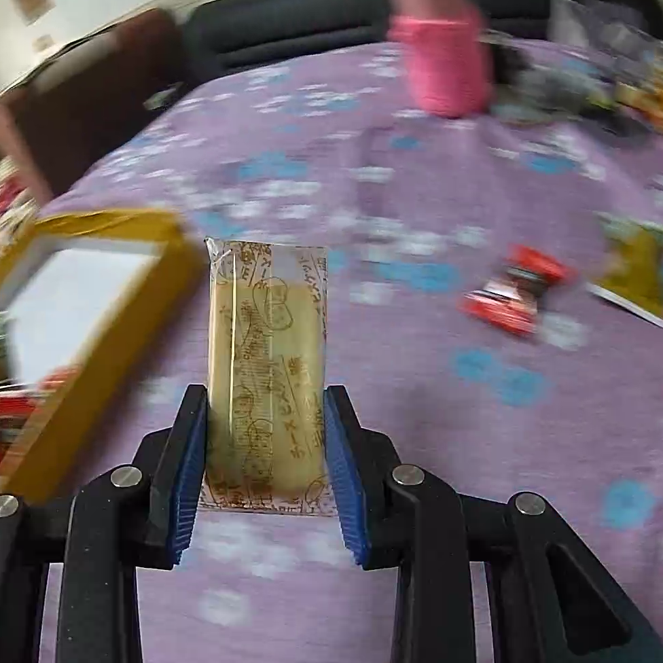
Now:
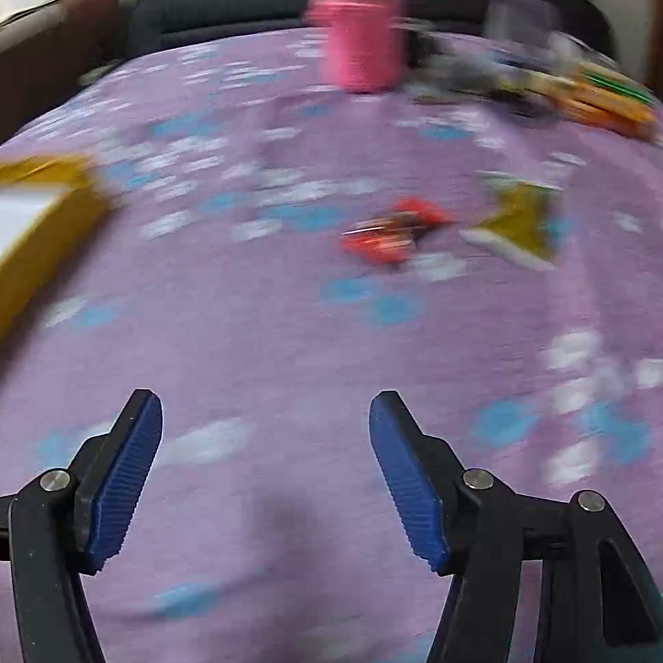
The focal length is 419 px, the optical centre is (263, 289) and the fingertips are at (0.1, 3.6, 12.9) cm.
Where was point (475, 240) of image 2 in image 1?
[598, 299]
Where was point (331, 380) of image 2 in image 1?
[468, 471]
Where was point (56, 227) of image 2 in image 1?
[151, 297]
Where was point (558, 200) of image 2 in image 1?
out of view
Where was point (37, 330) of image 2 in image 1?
[137, 411]
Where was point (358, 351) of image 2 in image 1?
[493, 436]
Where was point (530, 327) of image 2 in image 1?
[655, 399]
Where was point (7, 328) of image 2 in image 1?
[103, 410]
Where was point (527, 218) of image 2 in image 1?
[648, 269]
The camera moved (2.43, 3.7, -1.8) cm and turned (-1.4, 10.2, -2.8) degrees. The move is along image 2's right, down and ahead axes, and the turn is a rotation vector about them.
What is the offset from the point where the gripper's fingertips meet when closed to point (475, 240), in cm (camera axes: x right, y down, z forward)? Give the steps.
Same point in image 1: (598, 299)
Lens distortion: too large to triangulate
Estimated depth ≈ 22.8 cm
Right of the camera ≈ 12.8 cm
Down from the camera ≈ -2.9 cm
From the fingertips = (right, down, depth) - fingertips = (12.8, -2.9, 22.8) - (0.1, 3.6, 12.9) = (12.7, -6.5, 9.9) cm
Is that point where the fingertips would close? no
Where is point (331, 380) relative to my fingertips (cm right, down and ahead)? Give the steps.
Same point in image 1: (468, 471)
Lens distortion: too large to triangulate
Estimated depth ≈ 18.6 cm
Right of the camera = (x - centre x) * depth / focal length = (331 - 263) * 18.6 / 419 = 3.0 cm
Down from the camera = (y - centre y) * depth / focal length = (380 - 289) * 18.6 / 419 = 4.0 cm
From the fingertips = (right, down, depth) - fingertips = (3.0, 4.0, 18.6) - (0.1, 3.6, 12.9) = (2.9, 0.4, 5.7) cm
Is that point where the fingertips would close? no
